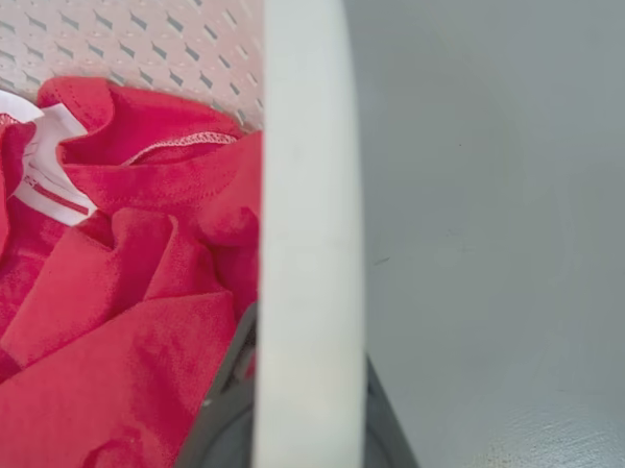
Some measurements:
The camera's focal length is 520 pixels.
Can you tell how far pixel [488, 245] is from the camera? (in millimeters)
About 167 millimeters.

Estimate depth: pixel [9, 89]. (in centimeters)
About 17.2 centimeters.

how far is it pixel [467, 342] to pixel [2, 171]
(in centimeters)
About 15.9 centimeters.

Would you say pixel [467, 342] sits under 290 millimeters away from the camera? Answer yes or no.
Yes.

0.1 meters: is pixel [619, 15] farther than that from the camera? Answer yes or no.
Yes.

